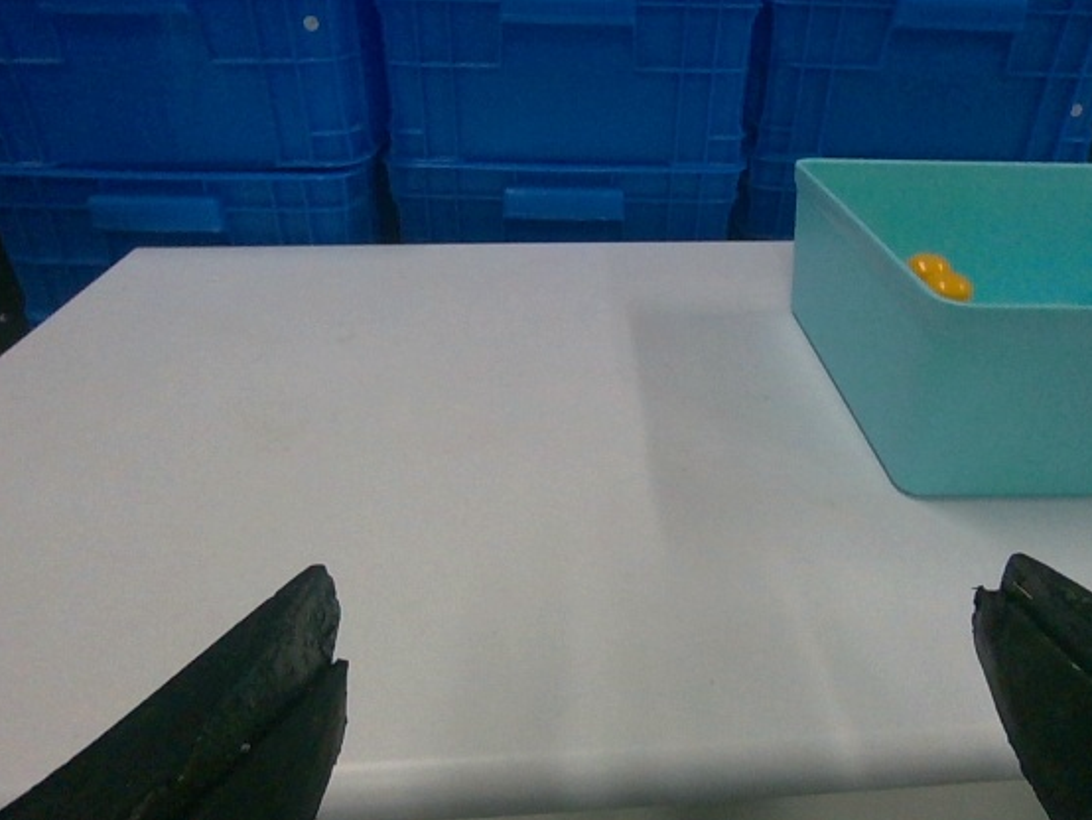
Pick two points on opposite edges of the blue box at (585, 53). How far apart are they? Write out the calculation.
Physical size ≈ 28.7 cm
Opposite edges: (385, 50), (748, 56)
Size in pixels = √((748 - 385)² + (56 - 50)²) = 363 px
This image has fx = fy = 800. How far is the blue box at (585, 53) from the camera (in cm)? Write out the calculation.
Distance from the camera = focal length · physical size / size in pixels = 800 · 28.7 / 363 = 63.3 cm
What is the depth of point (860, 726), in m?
0.262
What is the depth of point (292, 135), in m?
0.616
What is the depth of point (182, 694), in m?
0.075
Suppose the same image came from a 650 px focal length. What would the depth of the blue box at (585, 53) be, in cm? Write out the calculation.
Distance from the camera = focal length · physical size / size in pixels = 650 · 28.7 / 363 = 51.4 cm
